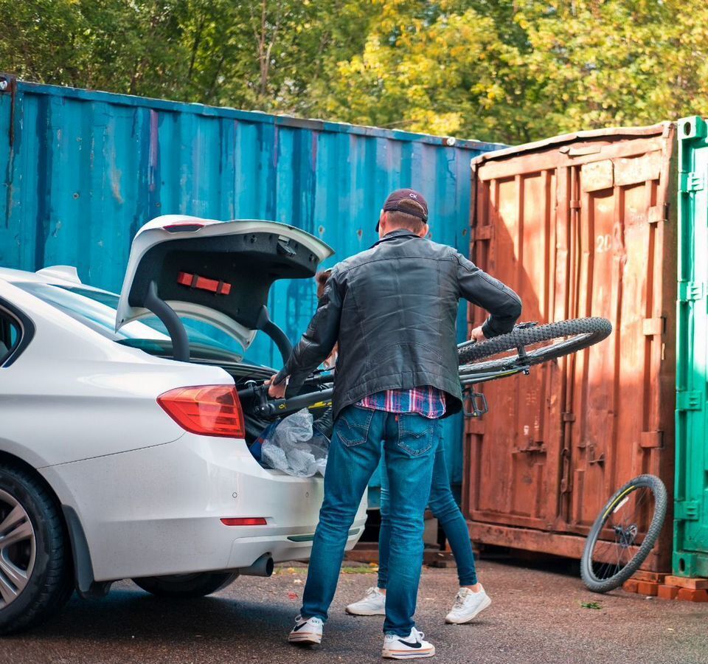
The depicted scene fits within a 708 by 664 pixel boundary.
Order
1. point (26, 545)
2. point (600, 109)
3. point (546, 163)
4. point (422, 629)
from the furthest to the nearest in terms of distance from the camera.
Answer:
point (600, 109)
point (546, 163)
point (422, 629)
point (26, 545)

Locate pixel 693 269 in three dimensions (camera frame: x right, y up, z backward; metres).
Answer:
(2.28, 0.42, -6.97)

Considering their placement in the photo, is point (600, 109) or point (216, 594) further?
point (600, 109)

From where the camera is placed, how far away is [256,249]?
468 centimetres

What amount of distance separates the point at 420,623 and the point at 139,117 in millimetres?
4225

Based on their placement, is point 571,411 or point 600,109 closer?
point 571,411

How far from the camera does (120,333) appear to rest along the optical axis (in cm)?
478

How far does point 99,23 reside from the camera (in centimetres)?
1647

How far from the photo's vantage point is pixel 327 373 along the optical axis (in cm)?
596

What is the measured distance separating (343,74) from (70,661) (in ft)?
52.9

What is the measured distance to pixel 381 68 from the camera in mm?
18547

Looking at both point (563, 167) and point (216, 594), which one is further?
point (563, 167)

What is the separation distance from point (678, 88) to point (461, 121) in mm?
3673

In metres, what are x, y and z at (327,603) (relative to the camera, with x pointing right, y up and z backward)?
(-0.11, -1.18, -4.52)

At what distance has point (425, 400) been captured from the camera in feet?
14.6

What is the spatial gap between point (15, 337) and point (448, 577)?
3861 mm

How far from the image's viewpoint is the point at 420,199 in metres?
4.76

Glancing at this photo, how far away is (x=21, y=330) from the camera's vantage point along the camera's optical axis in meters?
4.59

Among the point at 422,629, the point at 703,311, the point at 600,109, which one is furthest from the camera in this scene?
the point at 600,109

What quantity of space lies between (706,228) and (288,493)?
378cm

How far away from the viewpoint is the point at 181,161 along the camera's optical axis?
7.73 metres

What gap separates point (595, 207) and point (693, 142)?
0.96 metres

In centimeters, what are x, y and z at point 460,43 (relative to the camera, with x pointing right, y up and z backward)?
(185, 501, -1806)
